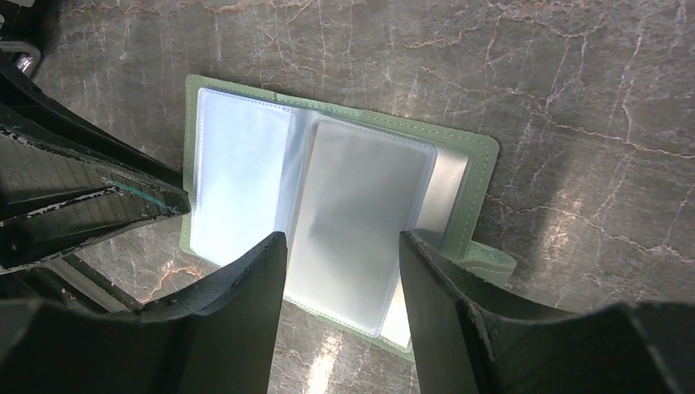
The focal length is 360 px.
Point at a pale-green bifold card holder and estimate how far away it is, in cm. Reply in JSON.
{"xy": [338, 176], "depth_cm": 16.5}
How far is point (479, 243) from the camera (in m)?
0.145
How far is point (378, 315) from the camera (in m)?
0.168
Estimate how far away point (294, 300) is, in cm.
18.6
